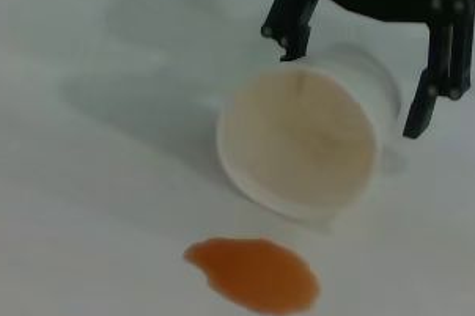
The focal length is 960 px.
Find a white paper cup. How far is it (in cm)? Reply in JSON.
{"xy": [305, 131], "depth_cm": 44.8}
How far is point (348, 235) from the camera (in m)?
0.418
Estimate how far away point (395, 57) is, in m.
0.583
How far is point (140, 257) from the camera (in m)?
0.378
